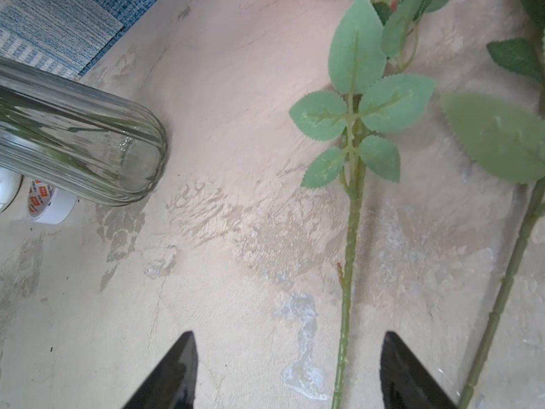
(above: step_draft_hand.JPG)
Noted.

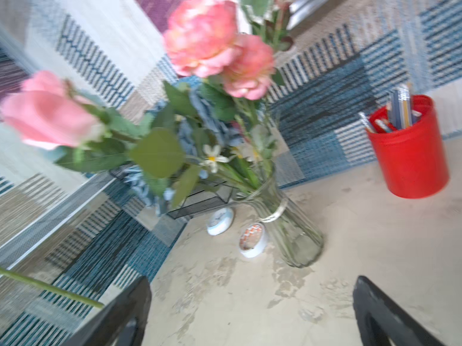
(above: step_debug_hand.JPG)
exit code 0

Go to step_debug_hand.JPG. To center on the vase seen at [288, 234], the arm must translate right.
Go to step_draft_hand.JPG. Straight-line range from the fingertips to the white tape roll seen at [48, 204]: 423 millimetres.
